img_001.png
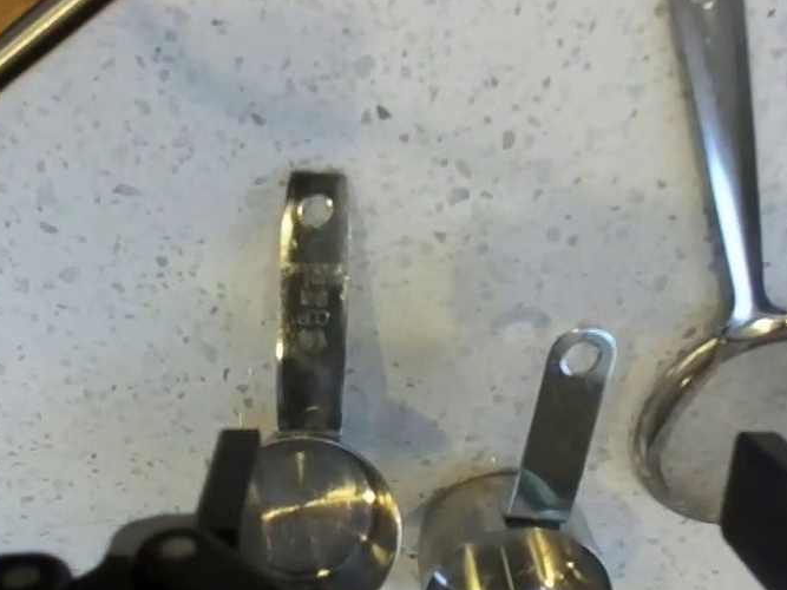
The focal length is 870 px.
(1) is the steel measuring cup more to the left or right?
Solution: Right
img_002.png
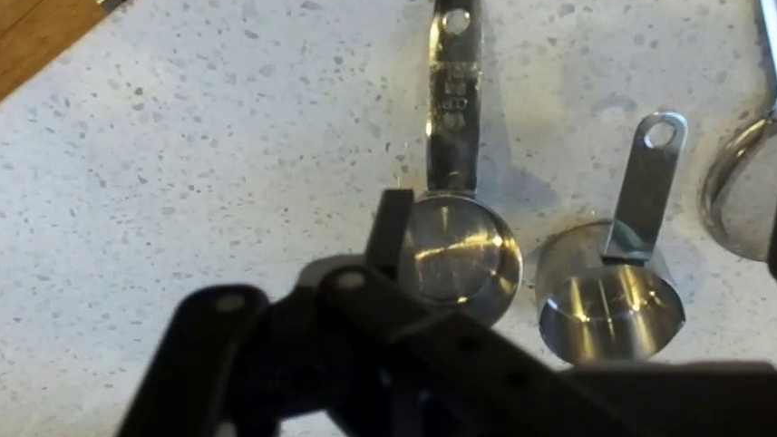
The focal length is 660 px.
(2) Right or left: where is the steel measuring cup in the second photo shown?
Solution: Right
